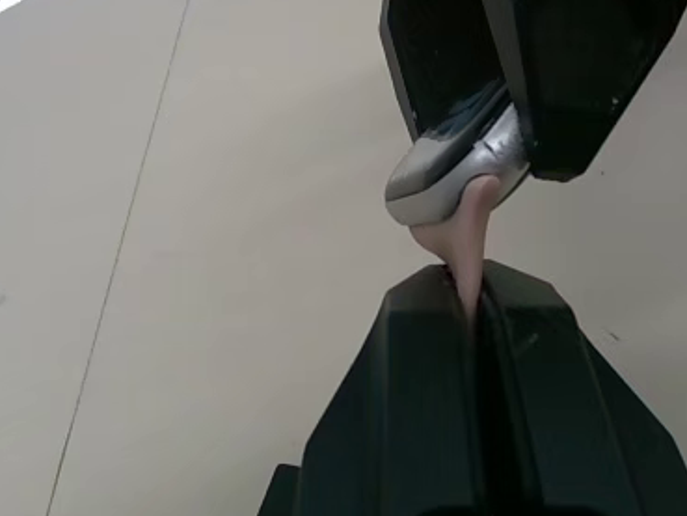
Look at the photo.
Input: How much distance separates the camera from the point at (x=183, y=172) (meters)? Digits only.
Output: 0.340
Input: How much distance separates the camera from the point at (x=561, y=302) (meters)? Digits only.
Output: 0.080
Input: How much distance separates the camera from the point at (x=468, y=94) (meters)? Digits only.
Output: 0.105
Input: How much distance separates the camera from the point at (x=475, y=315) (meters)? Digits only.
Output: 0.086
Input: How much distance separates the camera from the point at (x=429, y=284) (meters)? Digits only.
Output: 0.087
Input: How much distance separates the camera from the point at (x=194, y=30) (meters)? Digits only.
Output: 0.432
